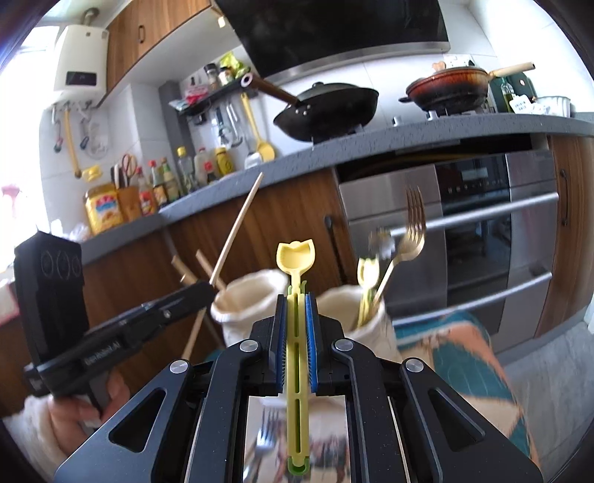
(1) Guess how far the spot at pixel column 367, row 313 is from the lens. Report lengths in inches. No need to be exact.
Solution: 8 inches
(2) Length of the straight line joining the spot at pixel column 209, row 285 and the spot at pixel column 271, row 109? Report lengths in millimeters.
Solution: 999 millimeters
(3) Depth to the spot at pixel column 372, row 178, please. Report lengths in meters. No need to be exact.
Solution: 0.41 meters
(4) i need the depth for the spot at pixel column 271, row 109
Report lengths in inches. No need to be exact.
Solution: 36 inches
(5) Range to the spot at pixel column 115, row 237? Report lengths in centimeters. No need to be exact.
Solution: 39 centimeters
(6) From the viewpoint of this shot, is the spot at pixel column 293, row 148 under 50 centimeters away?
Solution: No
